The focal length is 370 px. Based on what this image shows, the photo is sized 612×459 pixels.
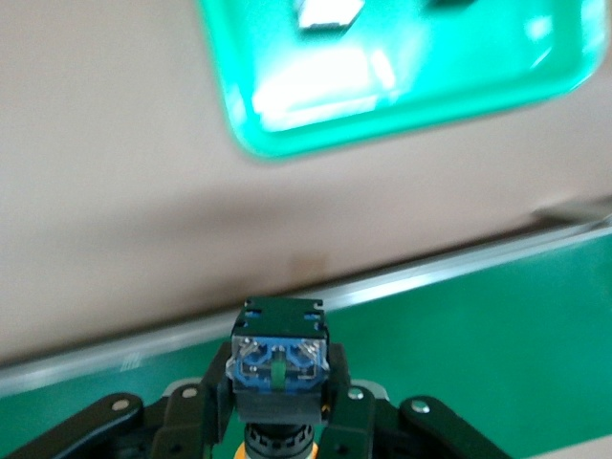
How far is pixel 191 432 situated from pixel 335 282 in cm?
20.4

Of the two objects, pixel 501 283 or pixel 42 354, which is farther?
pixel 42 354

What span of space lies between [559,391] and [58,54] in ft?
1.308

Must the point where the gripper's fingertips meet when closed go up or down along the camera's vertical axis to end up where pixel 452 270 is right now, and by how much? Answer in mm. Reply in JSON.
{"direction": "up", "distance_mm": 36}

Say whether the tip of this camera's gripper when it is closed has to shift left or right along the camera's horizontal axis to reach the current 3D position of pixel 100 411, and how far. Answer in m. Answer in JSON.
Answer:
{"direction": "left", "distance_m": 0.049}

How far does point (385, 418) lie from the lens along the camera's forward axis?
111 millimetres

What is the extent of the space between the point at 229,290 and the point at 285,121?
131 mm

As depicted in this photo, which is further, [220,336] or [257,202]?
[257,202]

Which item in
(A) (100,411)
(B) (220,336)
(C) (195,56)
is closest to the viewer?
(A) (100,411)

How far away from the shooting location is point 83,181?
256mm

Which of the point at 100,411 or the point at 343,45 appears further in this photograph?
the point at 343,45

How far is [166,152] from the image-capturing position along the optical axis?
0.257 meters

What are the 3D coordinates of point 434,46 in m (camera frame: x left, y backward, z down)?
(-0.089, -0.260, -0.131)

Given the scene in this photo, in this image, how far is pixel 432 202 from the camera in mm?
284

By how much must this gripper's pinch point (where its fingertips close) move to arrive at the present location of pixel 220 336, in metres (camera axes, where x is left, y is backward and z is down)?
(0.041, -0.055, 0.003)

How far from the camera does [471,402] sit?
9.44 inches

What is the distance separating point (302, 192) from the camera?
27.2 cm

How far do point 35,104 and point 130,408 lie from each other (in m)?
0.231

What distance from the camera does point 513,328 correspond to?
0.233 metres

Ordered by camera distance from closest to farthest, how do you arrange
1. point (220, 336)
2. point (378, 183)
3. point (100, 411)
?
point (100, 411)
point (220, 336)
point (378, 183)

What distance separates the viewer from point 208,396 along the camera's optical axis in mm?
119

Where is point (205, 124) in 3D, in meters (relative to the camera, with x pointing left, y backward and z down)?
(0.072, -0.256, -0.074)

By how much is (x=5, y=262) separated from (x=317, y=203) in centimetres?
22.8

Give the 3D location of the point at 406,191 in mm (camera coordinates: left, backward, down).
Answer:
(-74, -280, -30)

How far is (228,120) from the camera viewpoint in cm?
23.4

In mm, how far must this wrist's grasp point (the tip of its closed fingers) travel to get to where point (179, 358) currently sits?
85

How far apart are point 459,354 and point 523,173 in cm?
15.2
